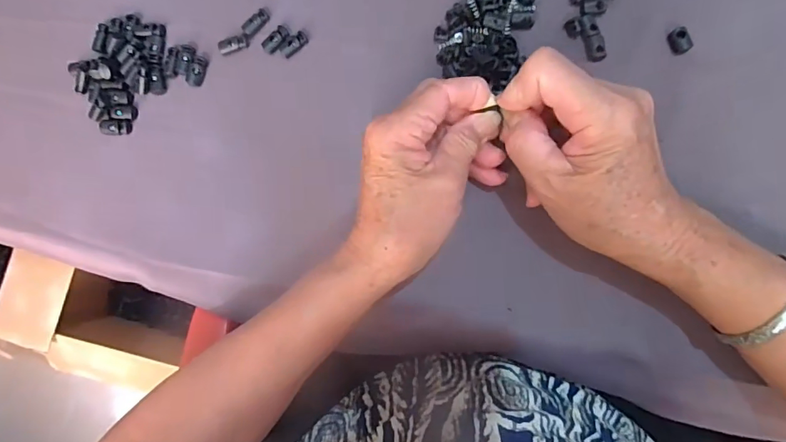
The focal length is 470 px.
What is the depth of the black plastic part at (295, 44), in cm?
33.3
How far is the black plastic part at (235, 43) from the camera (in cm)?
33.6
